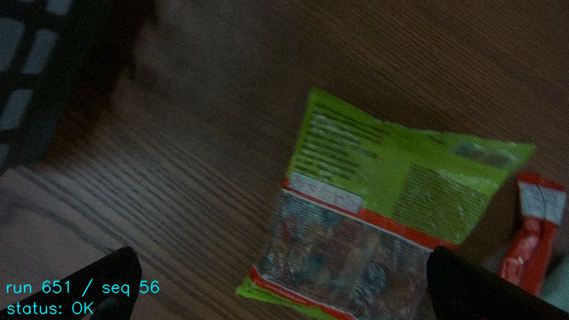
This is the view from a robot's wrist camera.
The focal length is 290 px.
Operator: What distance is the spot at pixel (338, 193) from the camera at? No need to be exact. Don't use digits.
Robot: nineteen centimetres
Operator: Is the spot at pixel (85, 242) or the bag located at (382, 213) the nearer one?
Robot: the bag located at (382, 213)
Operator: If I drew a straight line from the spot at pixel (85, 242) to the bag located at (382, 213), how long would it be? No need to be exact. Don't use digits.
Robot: twenty-three centimetres
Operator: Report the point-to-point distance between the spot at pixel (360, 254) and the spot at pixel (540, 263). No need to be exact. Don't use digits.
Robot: thirteen centimetres
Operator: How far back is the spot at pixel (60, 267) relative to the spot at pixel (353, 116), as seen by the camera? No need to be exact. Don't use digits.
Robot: five centimetres
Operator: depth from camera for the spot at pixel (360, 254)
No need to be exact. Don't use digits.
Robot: nineteen centimetres
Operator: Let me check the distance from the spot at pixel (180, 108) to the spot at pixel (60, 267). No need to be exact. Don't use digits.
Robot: seventeen centimetres
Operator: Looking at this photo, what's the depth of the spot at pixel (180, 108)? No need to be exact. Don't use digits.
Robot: twenty-one centimetres
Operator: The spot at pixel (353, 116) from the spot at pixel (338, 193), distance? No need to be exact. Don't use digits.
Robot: five centimetres
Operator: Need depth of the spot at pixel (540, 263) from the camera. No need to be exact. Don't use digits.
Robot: twenty centimetres
